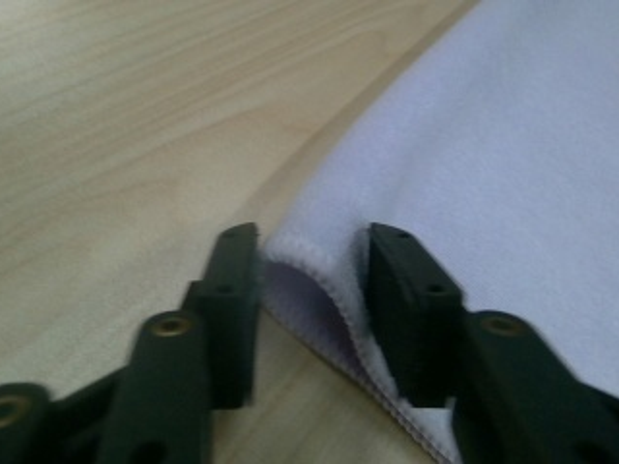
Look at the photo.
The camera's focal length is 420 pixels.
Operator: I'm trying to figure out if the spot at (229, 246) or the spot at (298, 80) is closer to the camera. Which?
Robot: I'd say the spot at (229, 246).
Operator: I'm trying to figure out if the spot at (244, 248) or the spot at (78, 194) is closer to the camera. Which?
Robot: I'd say the spot at (244, 248).
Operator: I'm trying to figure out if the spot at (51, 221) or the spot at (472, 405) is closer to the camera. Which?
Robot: I'd say the spot at (472, 405).
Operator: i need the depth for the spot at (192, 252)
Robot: 4.5 inches, roughly.
